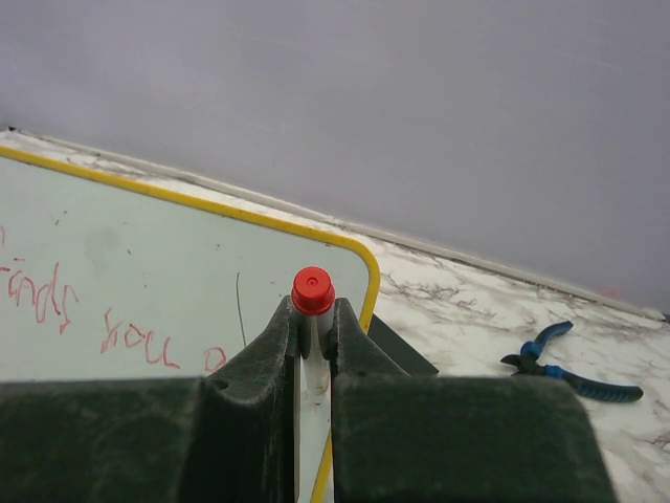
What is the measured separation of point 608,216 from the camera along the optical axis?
576mm

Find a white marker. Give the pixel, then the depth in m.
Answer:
[312,291], 0.098 m

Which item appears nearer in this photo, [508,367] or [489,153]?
[508,367]

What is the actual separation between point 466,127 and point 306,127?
232 mm

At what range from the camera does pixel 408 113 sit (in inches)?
22.58

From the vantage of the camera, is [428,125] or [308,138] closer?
[428,125]

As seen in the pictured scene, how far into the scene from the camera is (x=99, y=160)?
2.192 feet

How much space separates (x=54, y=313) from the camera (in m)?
0.220

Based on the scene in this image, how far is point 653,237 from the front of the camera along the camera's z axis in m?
0.575

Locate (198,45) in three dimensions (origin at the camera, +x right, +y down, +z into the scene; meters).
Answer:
(-0.205, -0.306, 0.595)

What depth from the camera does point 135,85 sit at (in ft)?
2.125

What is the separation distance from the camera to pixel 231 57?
23.32 inches

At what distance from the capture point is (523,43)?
1.643 feet

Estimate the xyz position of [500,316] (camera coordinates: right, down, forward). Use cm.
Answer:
(20.7, 8.0, 52.2)

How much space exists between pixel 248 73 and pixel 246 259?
18.77 inches

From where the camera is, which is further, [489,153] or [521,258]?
[521,258]

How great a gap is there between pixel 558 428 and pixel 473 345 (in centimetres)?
45.8

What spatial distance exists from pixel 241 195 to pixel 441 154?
328 mm
